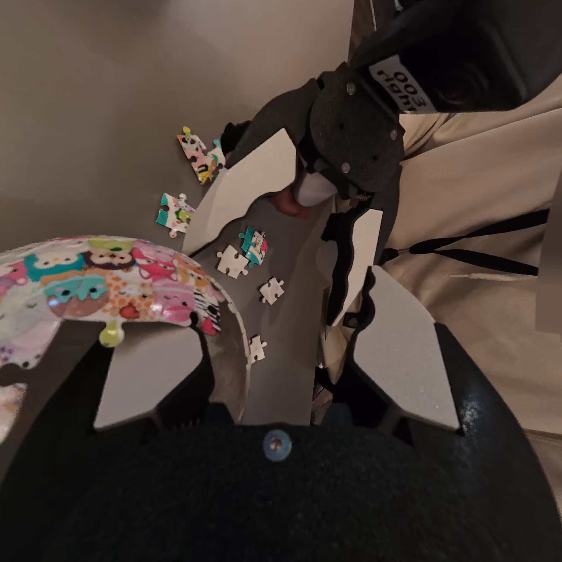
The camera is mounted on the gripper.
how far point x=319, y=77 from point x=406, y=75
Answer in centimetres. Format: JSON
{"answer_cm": 4.6}

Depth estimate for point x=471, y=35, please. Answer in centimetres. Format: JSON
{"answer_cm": 7.5}

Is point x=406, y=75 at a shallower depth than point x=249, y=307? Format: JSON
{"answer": true}

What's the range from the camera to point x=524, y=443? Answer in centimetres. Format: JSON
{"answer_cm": 5.3}

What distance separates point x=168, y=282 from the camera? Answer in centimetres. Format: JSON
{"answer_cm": 8.5}

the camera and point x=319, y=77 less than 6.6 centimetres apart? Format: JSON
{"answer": false}

